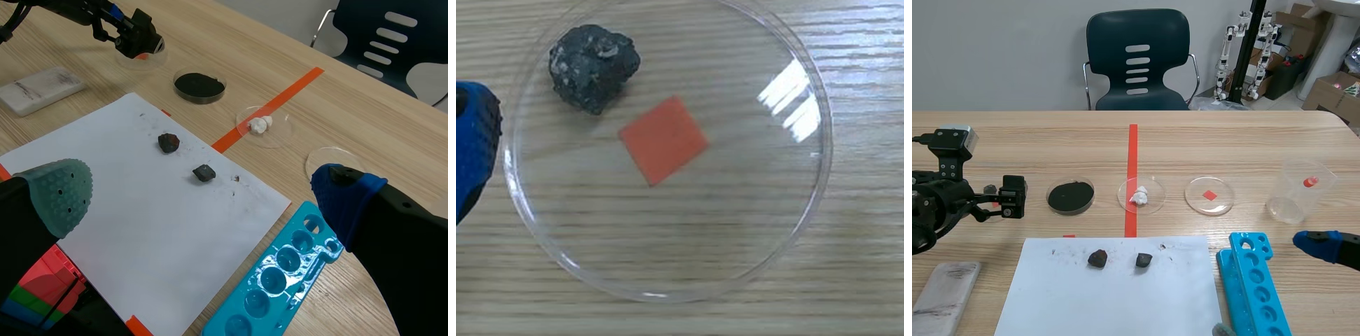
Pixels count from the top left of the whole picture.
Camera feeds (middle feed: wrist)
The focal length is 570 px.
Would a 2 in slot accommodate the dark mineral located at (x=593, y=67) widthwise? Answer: yes
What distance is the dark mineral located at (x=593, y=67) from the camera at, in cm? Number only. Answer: 15.3
